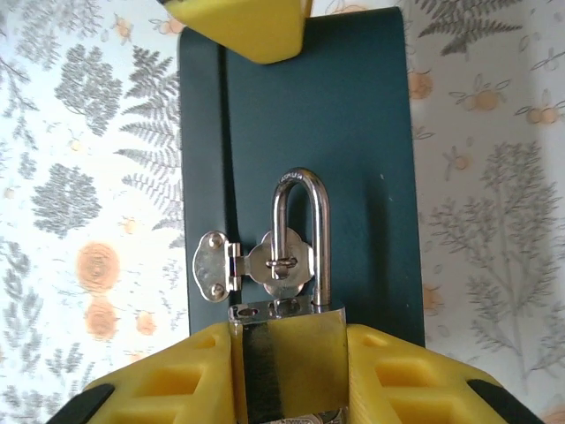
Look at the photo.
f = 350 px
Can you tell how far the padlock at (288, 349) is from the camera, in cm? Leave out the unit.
8.0
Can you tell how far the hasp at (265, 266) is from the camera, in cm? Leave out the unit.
10.5
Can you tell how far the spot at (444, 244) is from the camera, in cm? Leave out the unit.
22.1
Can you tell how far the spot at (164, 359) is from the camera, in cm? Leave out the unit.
7.3
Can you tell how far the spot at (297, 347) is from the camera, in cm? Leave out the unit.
8.1
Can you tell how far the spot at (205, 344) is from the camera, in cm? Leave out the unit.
8.1
